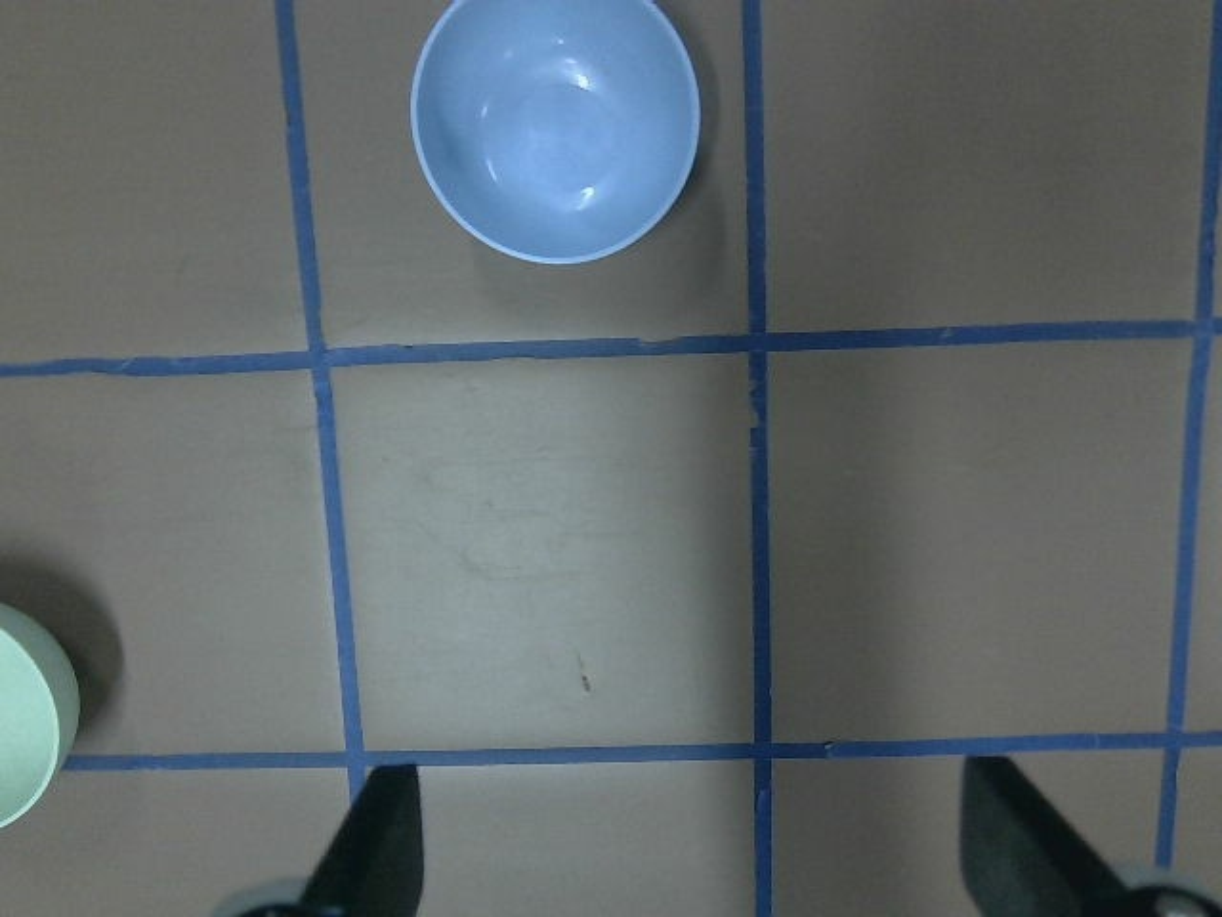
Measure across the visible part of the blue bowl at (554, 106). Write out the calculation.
Physical size ≈ 13.3 cm
Edges: (413, 131), (697, 131)
Size in pixels = 697 - 413 = 284 px
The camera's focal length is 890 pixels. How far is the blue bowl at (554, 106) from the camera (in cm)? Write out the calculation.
Depth = focal length · physical size / size in pixels = 890 · 13.3 / 284 = 41.7 cm
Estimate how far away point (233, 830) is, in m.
0.537
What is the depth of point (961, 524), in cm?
50.0
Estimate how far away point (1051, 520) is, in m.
0.499
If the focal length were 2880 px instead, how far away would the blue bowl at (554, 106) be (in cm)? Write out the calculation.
Depth = focal length · physical size / size in pixels = 2880 · 13.3 / 284 = 134.9 cm
